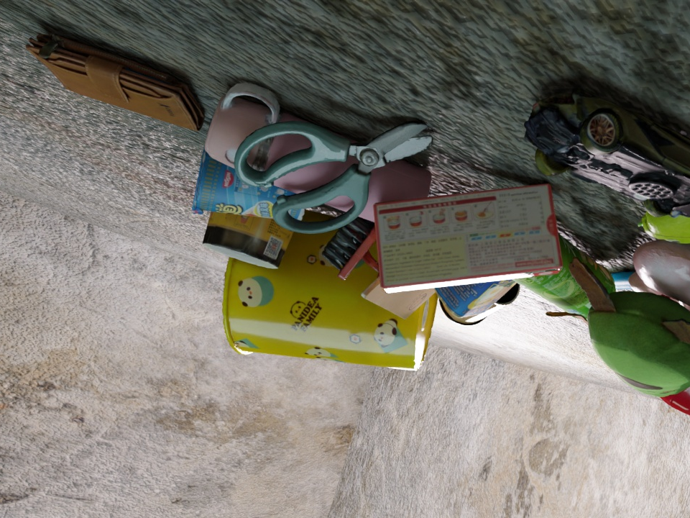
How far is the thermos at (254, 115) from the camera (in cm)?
59.6
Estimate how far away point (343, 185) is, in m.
0.551
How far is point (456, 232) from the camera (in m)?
0.559
